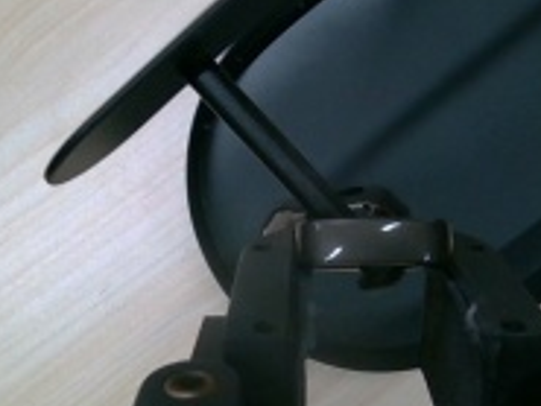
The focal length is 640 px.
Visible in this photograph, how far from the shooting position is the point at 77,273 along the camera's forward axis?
27.6 cm

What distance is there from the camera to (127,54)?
0.27 meters

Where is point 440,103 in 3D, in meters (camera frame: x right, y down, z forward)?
(0.071, -0.041, 0.263)

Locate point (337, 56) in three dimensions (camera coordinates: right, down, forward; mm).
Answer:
(28, -60, 263)

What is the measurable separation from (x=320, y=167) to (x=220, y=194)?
4.3 cm

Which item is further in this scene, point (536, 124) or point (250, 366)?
point (536, 124)

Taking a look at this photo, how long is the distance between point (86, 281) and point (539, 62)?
212mm

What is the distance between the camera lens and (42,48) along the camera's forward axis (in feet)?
0.89

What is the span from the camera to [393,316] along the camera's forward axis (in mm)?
271

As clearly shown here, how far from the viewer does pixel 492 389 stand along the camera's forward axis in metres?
0.07

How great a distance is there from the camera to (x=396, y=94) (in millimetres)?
264

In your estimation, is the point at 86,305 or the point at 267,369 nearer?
the point at 267,369

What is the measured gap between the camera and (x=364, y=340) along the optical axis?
27.2 cm

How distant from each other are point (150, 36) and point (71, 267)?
103 millimetres

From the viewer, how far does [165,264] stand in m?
0.27

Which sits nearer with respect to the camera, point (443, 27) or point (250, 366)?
point (250, 366)

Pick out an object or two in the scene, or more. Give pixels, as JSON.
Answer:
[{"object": "dark glossy band", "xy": [372, 240]}]

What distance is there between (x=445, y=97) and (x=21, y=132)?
0.18 meters
